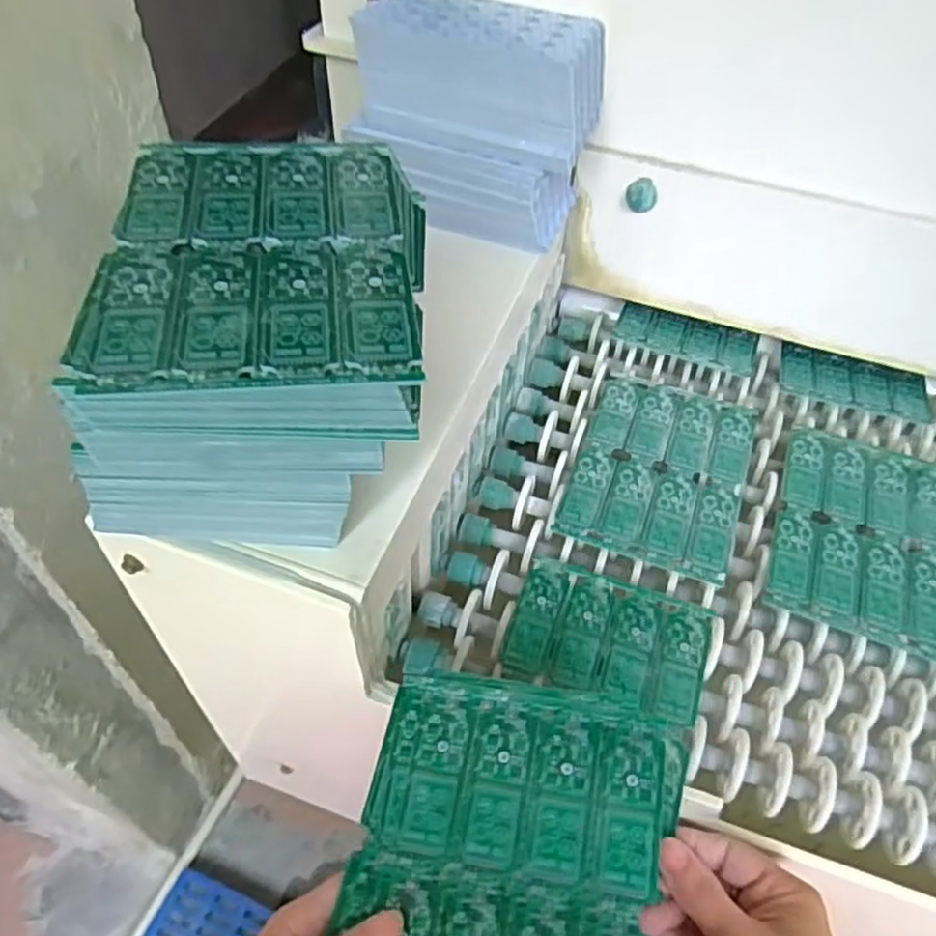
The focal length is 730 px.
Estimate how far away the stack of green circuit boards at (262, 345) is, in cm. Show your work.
Endpoints: (239, 144), (239, 543)
Real size ≈ 18.8 cm
Apparent size = 543 - 144 = 399 px
Distance from the camera = focal length * real size / apparent size = 730 * 18.8 / 399 = 34.4 cm
